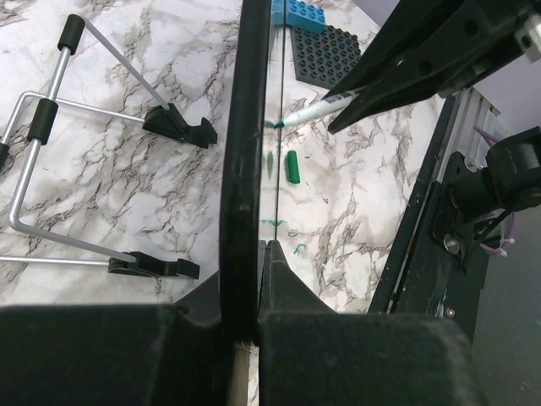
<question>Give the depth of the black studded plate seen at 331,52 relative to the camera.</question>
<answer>51.2 cm.</answer>
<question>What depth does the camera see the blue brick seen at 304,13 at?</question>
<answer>48.1 cm.</answer>
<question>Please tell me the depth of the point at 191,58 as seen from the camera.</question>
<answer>40.1 cm.</answer>
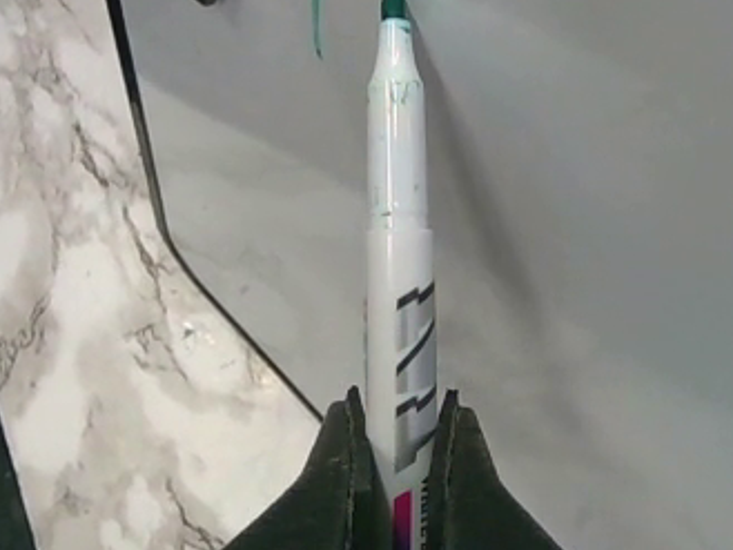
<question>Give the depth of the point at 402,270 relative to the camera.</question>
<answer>12.0 cm.</answer>
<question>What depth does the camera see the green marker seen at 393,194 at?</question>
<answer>12.1 cm.</answer>
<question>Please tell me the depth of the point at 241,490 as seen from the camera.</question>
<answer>34.5 cm.</answer>
